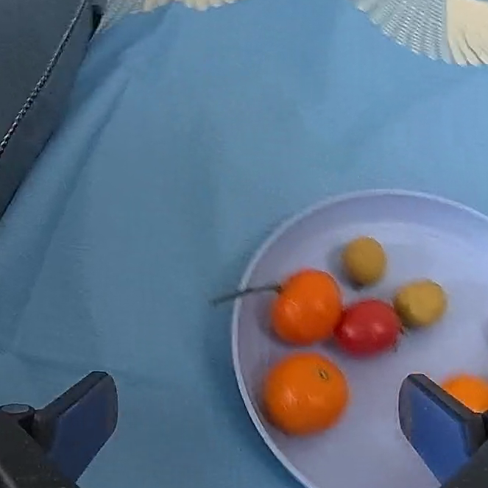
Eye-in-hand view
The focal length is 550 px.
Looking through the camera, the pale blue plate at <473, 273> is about 0.306m away.
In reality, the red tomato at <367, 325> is 0.034m wide.
